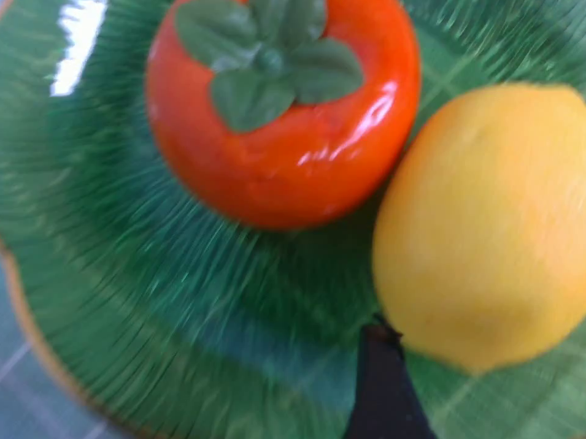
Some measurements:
Camera distance of the spot at pixel <363, 412> in millimetres? -> ~81 mm
Work out whether the round orange-red fruit near <278, 114> or the green plate near <89, 243> is the more distant one. -> the green plate
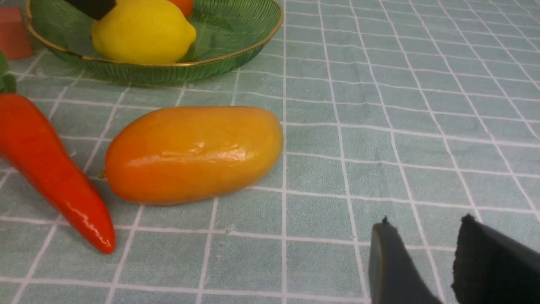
Camera distance of the mango near <194, 154> in millimetres? -> ~234 mm
Work out whether the spot at pixel <525, 66> or the carrot near <50, 168> is the more distant one. -> the spot at pixel <525, 66>
